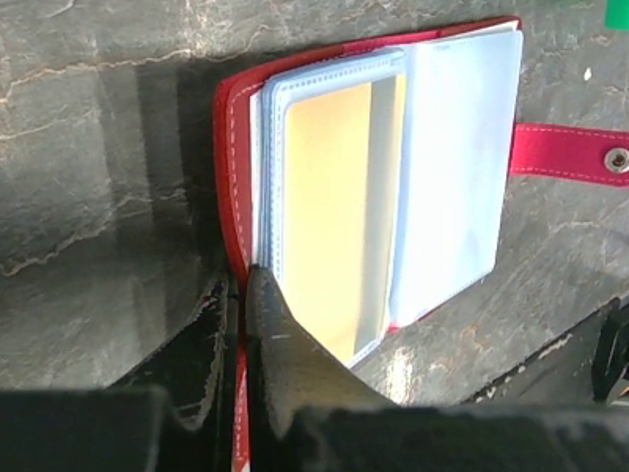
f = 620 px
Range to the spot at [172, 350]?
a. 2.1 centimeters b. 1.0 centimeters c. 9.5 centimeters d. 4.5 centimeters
c. 9.5 centimeters

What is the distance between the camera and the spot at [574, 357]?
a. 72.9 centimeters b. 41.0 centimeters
b. 41.0 centimeters

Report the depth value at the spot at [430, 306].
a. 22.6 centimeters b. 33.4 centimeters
a. 22.6 centimeters

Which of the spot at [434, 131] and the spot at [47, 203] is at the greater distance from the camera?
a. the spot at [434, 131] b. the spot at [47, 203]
a. the spot at [434, 131]

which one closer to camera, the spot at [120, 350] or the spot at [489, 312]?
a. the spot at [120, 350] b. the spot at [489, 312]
a. the spot at [120, 350]

